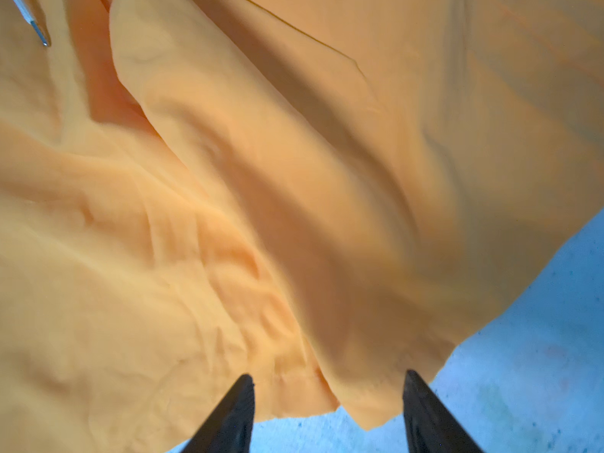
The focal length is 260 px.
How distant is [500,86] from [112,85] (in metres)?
0.238

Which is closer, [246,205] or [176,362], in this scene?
[246,205]

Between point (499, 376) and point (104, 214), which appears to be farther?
point (104, 214)

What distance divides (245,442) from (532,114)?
226 mm

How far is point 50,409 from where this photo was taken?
0.190m

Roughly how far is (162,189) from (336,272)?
122 mm

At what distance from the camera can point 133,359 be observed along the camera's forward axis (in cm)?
18.2

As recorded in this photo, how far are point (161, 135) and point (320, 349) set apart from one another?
141mm

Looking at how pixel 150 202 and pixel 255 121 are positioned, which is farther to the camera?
pixel 150 202

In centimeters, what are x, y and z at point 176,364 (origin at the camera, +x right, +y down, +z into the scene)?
(-8.2, 8.6, 17.6)

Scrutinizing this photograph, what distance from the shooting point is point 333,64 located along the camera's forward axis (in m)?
0.176

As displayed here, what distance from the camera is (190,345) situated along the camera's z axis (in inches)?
6.89

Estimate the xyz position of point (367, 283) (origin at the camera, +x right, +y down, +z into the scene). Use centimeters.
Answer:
(4.2, 3.4, 15.8)

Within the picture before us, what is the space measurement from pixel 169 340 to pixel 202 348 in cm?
2.3

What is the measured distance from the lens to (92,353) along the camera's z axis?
187 mm

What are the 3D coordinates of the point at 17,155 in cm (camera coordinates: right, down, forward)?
(-18.7, -4.4, 19.0)

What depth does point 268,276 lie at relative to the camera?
16.5 centimetres

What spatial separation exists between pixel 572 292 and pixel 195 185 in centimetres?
23.8

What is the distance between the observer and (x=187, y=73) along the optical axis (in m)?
0.147

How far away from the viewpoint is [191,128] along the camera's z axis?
0.147 m

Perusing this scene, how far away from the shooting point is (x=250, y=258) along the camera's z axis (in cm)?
16.7
